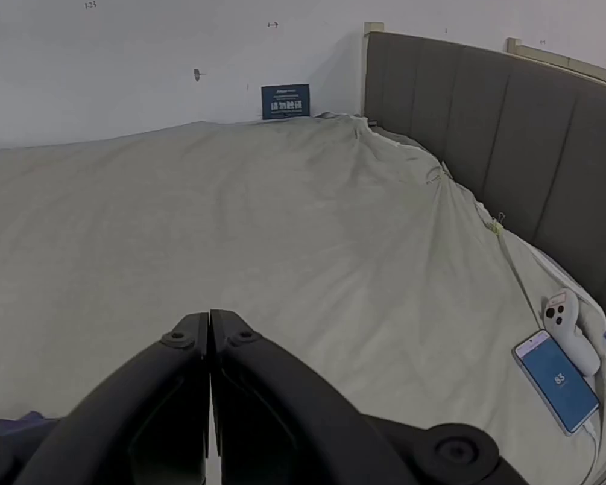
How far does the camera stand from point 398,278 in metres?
0.511

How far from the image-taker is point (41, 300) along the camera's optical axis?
40.3cm

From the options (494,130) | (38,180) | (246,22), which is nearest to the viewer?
(494,130)

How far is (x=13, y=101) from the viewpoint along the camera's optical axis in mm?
825

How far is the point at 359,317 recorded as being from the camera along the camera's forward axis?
0.458 metres

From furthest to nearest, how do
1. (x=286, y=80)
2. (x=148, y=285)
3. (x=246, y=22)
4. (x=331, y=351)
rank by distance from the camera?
(x=286, y=80), (x=246, y=22), (x=148, y=285), (x=331, y=351)

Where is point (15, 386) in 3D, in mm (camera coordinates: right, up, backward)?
(-325, -202, -297)

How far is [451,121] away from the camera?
710 millimetres

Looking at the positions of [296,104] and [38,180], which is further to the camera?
[296,104]

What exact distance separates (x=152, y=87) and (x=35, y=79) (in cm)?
43.5

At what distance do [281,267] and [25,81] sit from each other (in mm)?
1105

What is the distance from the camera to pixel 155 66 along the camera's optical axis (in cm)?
93.8

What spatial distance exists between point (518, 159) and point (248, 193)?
1.739 feet

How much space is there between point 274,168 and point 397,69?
18.62 inches

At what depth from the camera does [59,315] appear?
1.292 feet

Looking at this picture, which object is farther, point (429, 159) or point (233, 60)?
point (233, 60)

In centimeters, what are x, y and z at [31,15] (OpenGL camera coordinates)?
(-86.2, 71.6, -68.4)

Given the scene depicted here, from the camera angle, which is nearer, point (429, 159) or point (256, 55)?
point (429, 159)

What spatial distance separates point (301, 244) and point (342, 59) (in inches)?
34.12

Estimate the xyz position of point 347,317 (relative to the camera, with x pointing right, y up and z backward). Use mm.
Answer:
(61, -100, -457)

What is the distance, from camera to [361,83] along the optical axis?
3.883 ft

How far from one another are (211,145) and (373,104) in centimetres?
54.5

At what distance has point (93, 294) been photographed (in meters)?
0.438
